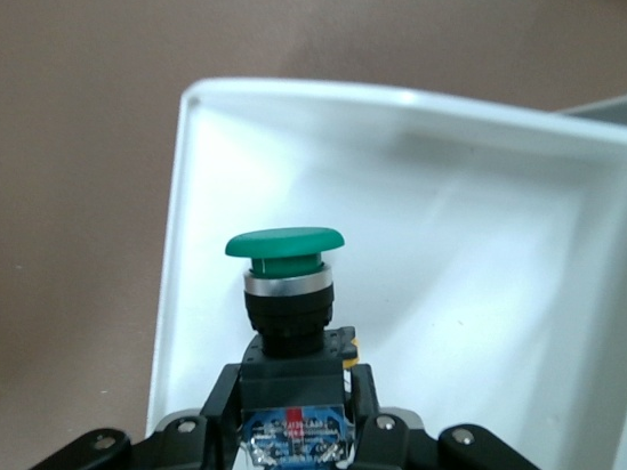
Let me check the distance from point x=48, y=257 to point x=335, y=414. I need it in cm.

22.6 centimetres

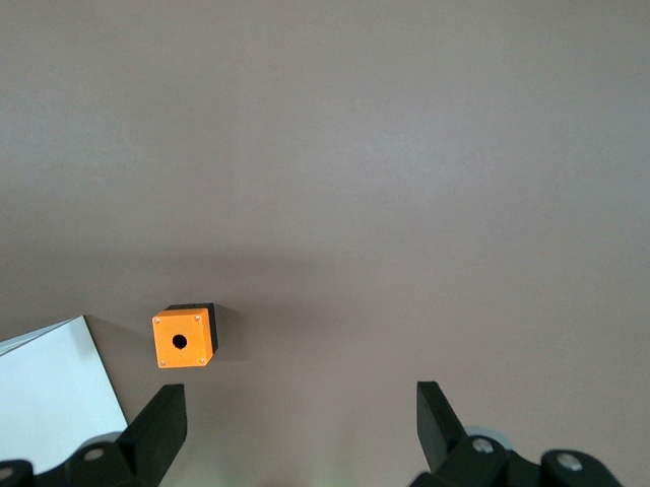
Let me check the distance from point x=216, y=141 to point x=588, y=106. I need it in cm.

55.5 centimetres

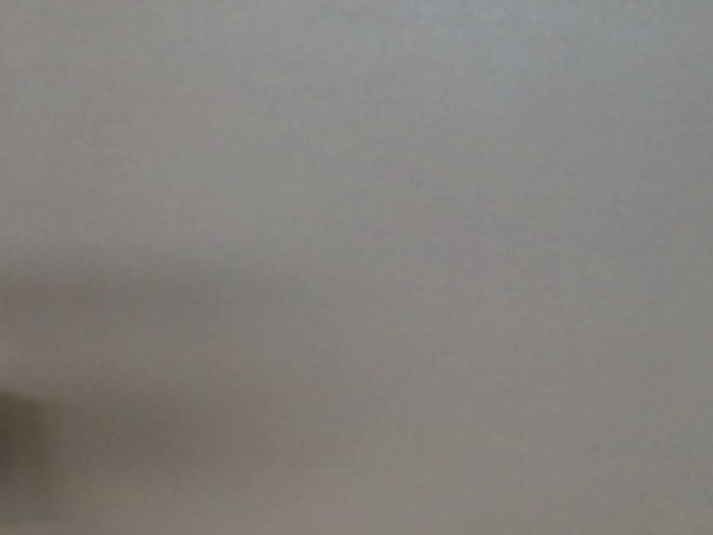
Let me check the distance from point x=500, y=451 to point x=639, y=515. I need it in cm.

9.7 centimetres

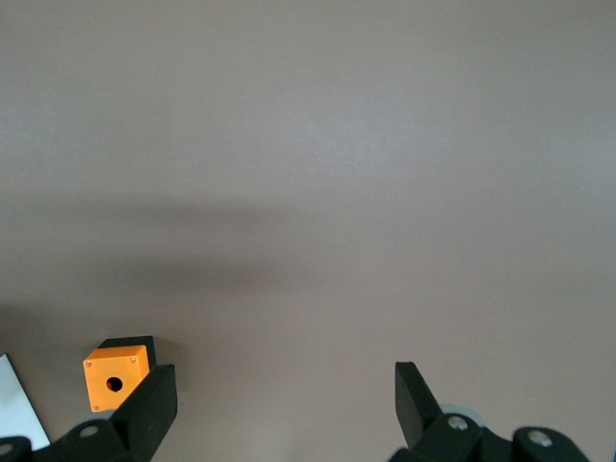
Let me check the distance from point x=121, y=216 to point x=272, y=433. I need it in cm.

41.5 centimetres

